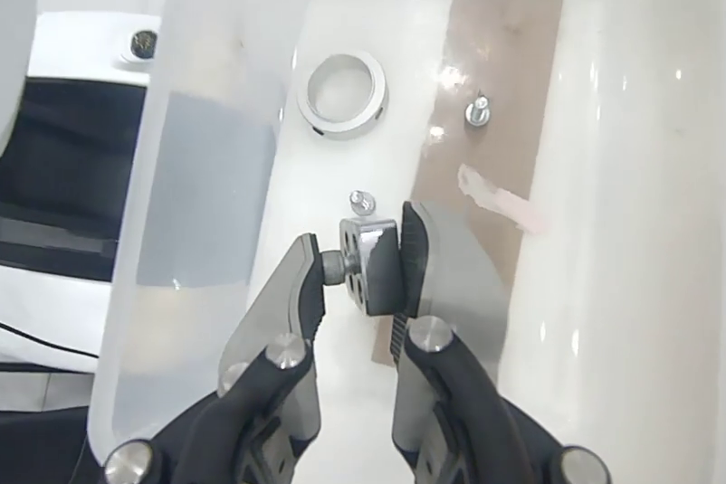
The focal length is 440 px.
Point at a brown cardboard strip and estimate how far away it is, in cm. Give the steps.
Pixel: (503, 29)
Edges: (429, 121), (538, 141)
Size in pixels = sqrt((538 - 429)^2 + (141 - 121)^2) = 111 px
Real size: about 5.7 cm
Distance from the camera = focal length * real size / size in pixels = 440 * 5.7 / 111 = 22.6 cm
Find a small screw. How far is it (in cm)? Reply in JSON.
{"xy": [363, 202], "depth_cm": 23.2}
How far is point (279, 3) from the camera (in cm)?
23.0
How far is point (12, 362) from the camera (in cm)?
93.5
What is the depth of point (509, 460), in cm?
6.7
